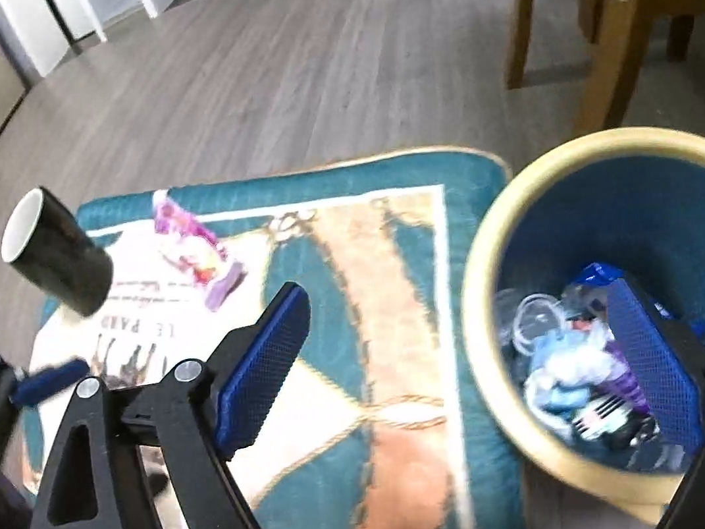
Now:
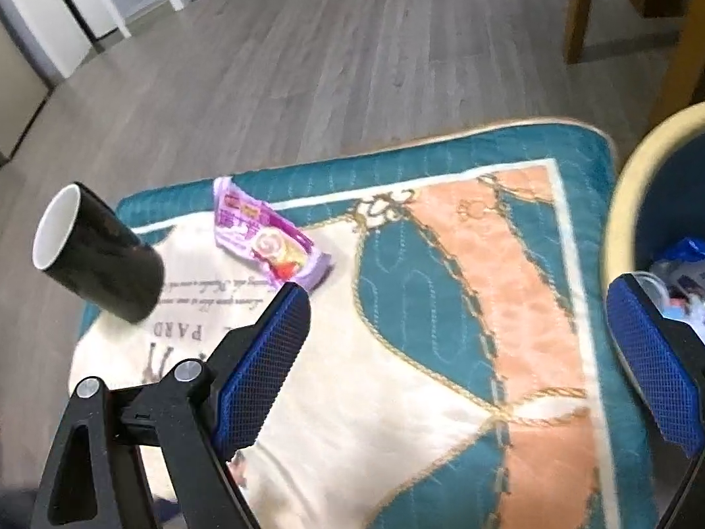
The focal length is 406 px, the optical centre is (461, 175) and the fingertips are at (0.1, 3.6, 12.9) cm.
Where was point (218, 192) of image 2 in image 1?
[156, 203]
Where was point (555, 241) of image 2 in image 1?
[430, 262]
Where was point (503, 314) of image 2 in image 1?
[378, 325]
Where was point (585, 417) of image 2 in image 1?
[442, 425]
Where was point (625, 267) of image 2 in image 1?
[483, 289]
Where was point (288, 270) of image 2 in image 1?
[208, 274]
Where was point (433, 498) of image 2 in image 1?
[309, 484]
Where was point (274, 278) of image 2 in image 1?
[197, 281]
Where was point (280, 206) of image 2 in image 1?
[207, 218]
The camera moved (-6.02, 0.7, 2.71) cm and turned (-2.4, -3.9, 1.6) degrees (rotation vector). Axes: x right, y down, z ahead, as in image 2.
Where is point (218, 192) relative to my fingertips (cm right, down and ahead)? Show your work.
In image 1: (156, 203)
Lens distortion: too large to triangulate
Depth by eye ≈ 28.1 cm
Right of the camera ≈ -19.2 cm
Down from the camera ≈ 1.4 cm
From the fingertips = (right, down, depth) − fingertips = (-19.2, 1.4, 28.1) − (0.1, 3.6, 12.9) = (-19.3, -2.2, 15.2) cm
Is that point where the fingertips would close? no
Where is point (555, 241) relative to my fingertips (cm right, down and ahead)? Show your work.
In image 1: (430, 262)
Lens distortion: small
Corrected for the turn = (430, 262) rotated by (2.4, 3.9, -1.6) degrees = (460, 245)
Shift in x = 460 − 555 = -95 px
Pixels from centre = 460 − 461 = -1 px
Depth = (focal length × move right − pixels from centre × move ahead) ÷ shift = (406 × (-6.02) − (-1) × 2.71) ÷ (-95) = (-2444.12 − (-2.71)) ÷ (-95) = -2441.41 ÷ (-95) = 25.7 cm
Right of the camera ≈ 6.2 cm
Down from the camera ≈ 4.3 cm
From the fingertips = (right, down, depth) − fingertips = (6.2, 4.3, 25.7) − (0.1, 3.6, 12.9) = (6.1, 0.7, 12.8) cm
Is that point where the fingertips would close? no
